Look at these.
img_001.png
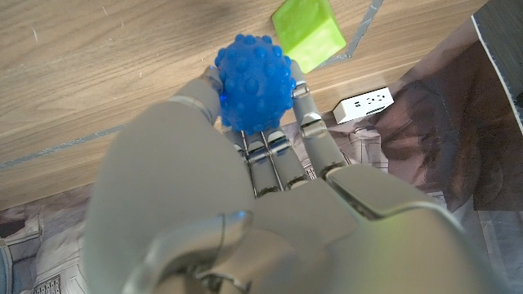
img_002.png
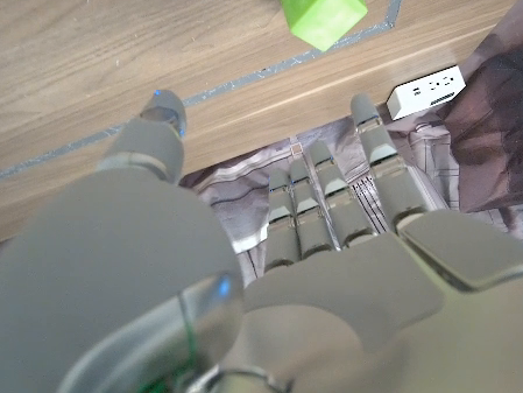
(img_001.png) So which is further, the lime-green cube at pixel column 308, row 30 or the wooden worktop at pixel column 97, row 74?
The wooden worktop.

